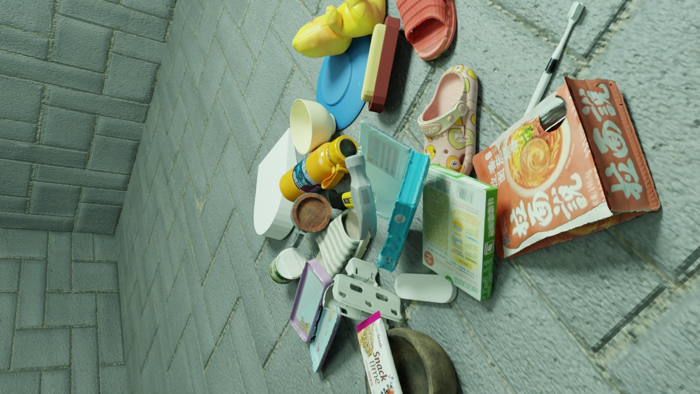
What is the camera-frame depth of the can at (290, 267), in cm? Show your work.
Opposite edges: (300, 252), (275, 281)
Actual size across the view ≈ 8.7 cm
Apparent size = √((300 - 275)² + (281 - 252)²) = 38 px
Focal length ≈ 500 px
Depth = focal length × actual size / apparent size = 500 × 8.7 / 38 = 114.5 cm
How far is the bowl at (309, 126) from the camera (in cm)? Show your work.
Opposite edges: (304, 99), (304, 154)
Actual size across the view ≈ 11.9 cm
Apparent size = 154 - 99 = 55 px
Depth = focal length × actual size / apparent size = 500 × 11.9 / 55 = 108.2 cm
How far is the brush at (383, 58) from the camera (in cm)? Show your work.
Opposite edges: (388, 16), (370, 111)
Actual size across the view ≈ 17.8 cm
Apparent size = √((388 - 370)² + (111 - 16)²) = 97 px
Depth = focal length × actual size / apparent size = 500 × 17.8 / 97 = 91.8 cm
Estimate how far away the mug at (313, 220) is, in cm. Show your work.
Opposite edges: (298, 197), (298, 246)
Actual size across the view ≈ 10.5 cm
Apparent size = 246 - 197 = 49 px
Depth = focal length × actual size / apparent size = 500 × 10.5 / 49 = 107.1 cm
